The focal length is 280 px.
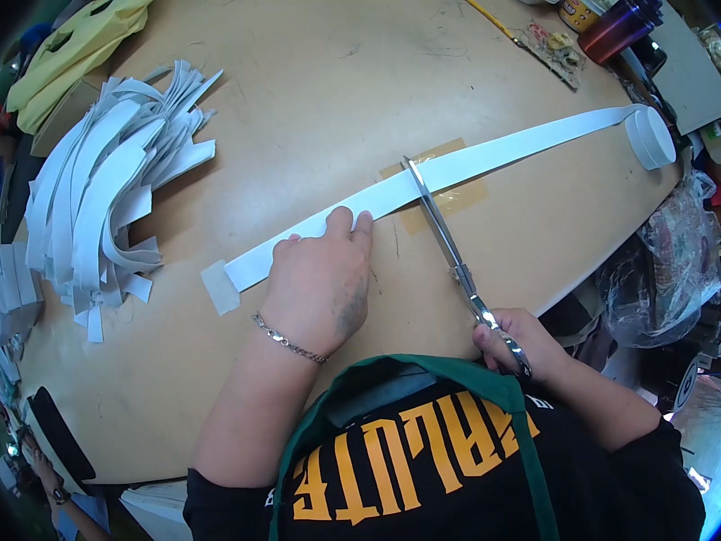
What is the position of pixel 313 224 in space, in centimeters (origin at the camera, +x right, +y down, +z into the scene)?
(-4.6, -4.5, 26.6)

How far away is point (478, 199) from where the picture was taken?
271 mm

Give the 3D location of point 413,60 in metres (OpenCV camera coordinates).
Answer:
(0.061, -0.251, 0.258)

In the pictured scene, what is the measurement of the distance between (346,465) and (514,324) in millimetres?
191

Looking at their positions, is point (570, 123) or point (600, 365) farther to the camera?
point (600, 365)

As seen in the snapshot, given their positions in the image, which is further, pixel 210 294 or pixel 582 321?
pixel 582 321

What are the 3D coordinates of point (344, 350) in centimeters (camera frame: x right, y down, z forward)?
(-1.6, 8.0, 27.0)

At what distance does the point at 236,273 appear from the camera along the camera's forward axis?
0.868 ft

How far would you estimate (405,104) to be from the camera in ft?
0.860

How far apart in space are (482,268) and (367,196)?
0.467 feet

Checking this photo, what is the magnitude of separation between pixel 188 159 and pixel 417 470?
14.21 inches

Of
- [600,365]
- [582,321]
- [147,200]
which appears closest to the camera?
[147,200]

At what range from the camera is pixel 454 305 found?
10.71 inches

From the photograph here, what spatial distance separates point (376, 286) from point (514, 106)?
284mm

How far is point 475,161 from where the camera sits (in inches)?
10.36

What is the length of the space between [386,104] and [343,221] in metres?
0.153

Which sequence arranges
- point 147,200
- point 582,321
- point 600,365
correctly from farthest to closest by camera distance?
1. point 600,365
2. point 582,321
3. point 147,200

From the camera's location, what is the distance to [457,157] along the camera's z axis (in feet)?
0.866

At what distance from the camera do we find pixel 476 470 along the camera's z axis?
0.138m

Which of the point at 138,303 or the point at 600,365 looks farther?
the point at 600,365

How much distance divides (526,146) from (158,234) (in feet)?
1.468

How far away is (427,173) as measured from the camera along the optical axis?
0.262 meters

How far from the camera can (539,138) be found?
0.869 ft
